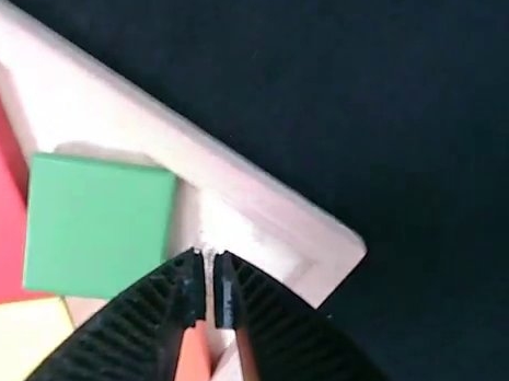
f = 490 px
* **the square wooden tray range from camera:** 13cm
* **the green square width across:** 4cm
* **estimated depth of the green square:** 13cm
